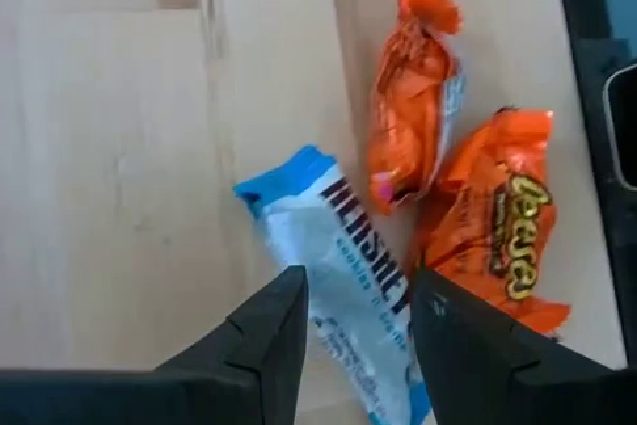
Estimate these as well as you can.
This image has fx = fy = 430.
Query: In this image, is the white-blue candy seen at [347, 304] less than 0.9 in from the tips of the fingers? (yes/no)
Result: Yes.
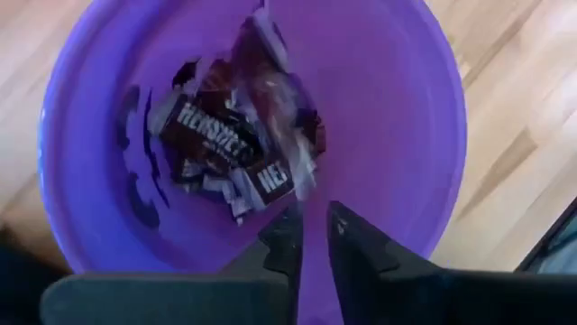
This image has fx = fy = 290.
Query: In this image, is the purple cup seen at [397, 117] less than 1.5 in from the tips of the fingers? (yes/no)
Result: No.
